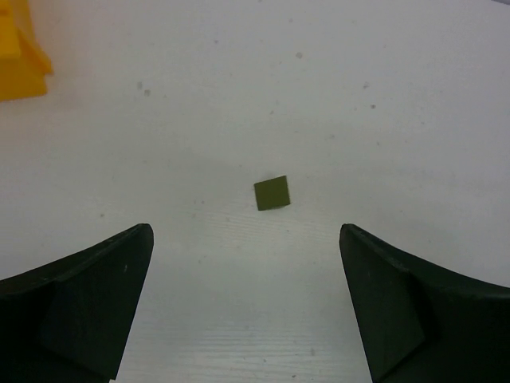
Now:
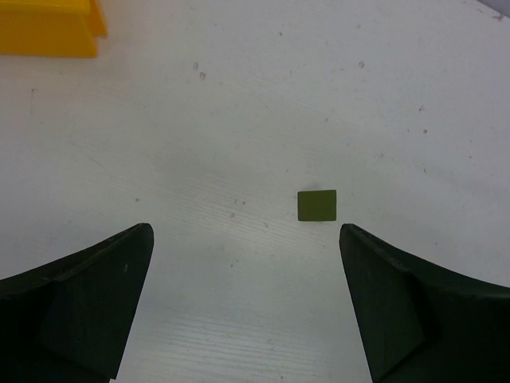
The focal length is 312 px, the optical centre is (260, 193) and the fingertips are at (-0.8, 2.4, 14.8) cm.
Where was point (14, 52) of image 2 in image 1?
out of view
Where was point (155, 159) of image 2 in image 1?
[114, 176]
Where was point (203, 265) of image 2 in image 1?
[173, 265]
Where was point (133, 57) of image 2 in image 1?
[81, 88]
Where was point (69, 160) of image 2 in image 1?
[34, 190]
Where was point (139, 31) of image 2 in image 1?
[83, 63]
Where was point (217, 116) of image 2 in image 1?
[166, 127]
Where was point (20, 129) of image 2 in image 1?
out of view
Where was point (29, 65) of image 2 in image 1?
out of view
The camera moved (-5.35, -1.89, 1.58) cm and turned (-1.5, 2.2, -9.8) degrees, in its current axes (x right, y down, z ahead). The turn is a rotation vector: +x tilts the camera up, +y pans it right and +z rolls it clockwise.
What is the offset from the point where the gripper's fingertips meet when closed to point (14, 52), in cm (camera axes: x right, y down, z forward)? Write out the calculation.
Match in image 1: out of view, so can't triangulate
Depth ≈ 24.8 cm
Right of the camera ≈ -19.8 cm
Down from the camera ≈ -11.4 cm
From the fingertips = (right, down, depth) − fingertips = (-19.8, -11.4, 24.8) − (-0.8, 2.4, 14.8) = (-19.0, -13.8, 10.0) cm
Between the fingers? no
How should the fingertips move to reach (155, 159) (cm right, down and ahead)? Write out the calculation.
Match in image 1: (114, 176)
Lens distortion: small
Without the rotation = (114, 176) rotated by (1.5, -2.2, 9.8) degrees = (105, 141)
Parallax in x = 105 − 155 = -50 px
Pixels from centre = 105 − 260 = -155 px
Depth = (focal length × move right − pixels from centre × move ahead) / parallax = (312 × (-5.35) − (-155) × 1.58) / (-50) = (-1669.2 − (-244.9)) / (-50) = -1424.3 / (-50) = 28.5 cm
Right of the camera = (x − centre x) × depth / focal length = (155 − 260) × 28.5 / 312 = -9.6 cm
Down from the camera = (y − centre y) × depth / focal length = (159 − 193) × 28.5 / 312 = -3.1 cm
From the fingertips = (right, down, depth) − fingertips = (-9.6, -3.1, 28.5) − (-0.8, 2.4, 14.8) = (-8.8, -5.5, 13.7) cm
Between the fingers? no
